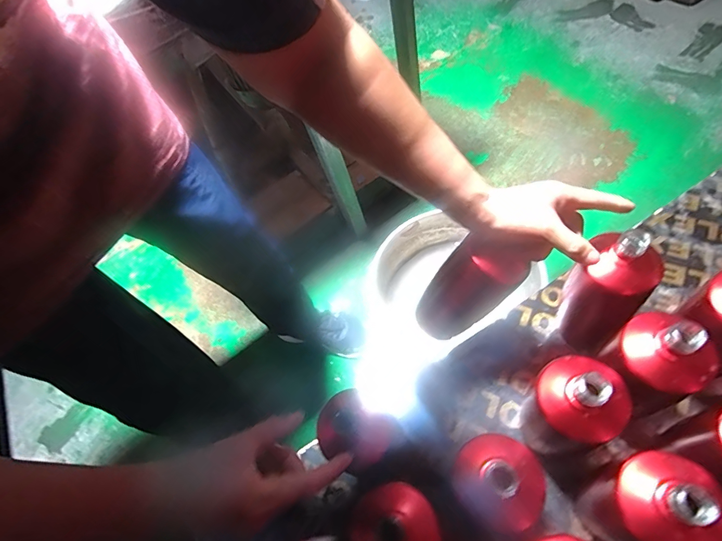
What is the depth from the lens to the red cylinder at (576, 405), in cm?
43.2
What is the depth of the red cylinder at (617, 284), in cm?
49.1
